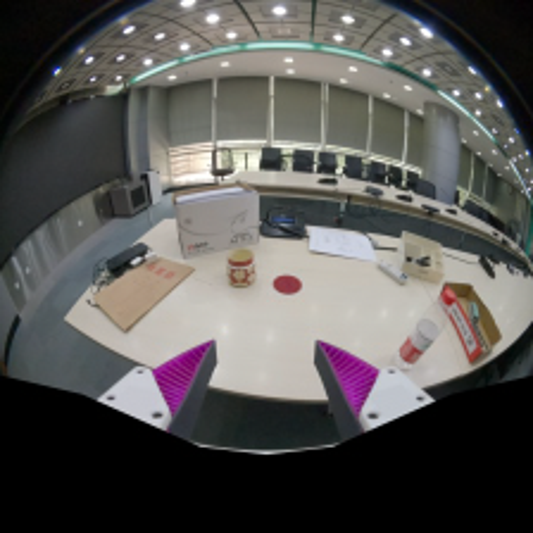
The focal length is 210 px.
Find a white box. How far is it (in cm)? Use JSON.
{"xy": [215, 222], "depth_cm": 73.3}
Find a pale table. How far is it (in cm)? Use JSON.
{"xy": [262, 322], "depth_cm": 52.3}
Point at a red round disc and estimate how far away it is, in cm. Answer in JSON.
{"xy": [289, 284], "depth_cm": 65.6}
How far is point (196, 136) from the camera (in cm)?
419.0
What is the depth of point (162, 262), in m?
0.73
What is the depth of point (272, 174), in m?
2.36
